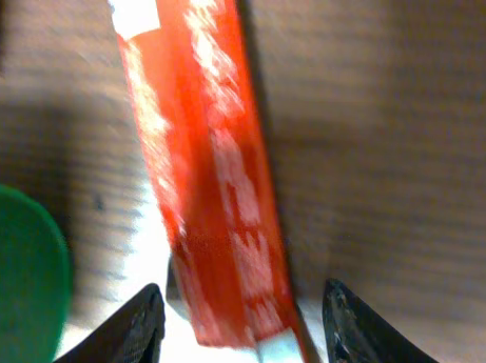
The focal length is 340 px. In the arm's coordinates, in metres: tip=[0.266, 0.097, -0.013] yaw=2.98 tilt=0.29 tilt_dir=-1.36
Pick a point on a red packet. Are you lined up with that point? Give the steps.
Red packet: pixel (181, 38)
Going straight down, the gripper lands at: (237, 313)
Error right in the picture ≈ -0.011 m
Error up in the picture ≈ 0.070 m
Picture right, in the arm's axes = (cos(yaw), sin(yaw)) = (cos(2.98), sin(2.98)) = (-0.987, 0.161)
Picture up, in the arm's axes = (-sin(yaw), cos(yaw)) = (-0.161, -0.987)
Move = error right · picture right + error up · picture up = -0.011 · (-0.987, 0.161) + 0.070 · (-0.161, -0.987) = (0.000, -0.071) m
Goal = tip + move = (0.266, 0.097) + (0.000, -0.071) = (0.266, 0.026) m
Distance to move = √(0.000² + (-0.071)²) = 0.071 m
Lined up (within 0.02 m)? 0.071 ≥ 0.02, so no
